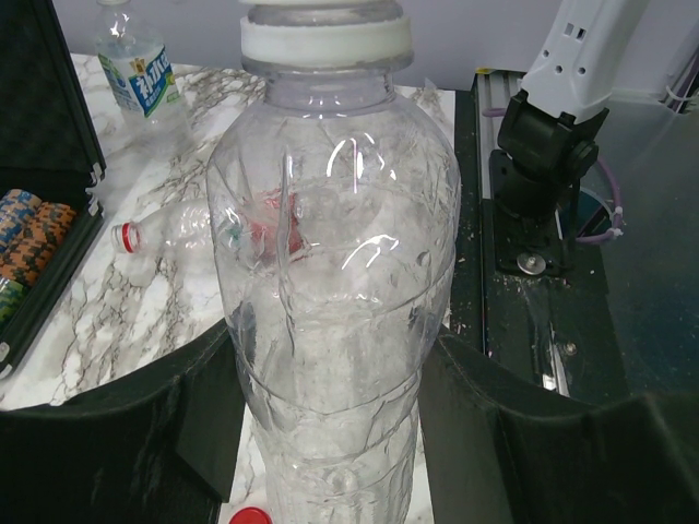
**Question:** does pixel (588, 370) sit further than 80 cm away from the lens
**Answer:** Nope.

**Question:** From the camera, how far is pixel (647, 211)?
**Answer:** 50.7 cm.

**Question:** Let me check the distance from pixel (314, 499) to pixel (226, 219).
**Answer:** 9.5 cm.

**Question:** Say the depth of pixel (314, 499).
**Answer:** 13.5 cm.

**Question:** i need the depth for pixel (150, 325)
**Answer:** 40.5 cm.

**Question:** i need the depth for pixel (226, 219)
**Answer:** 9.3 cm.

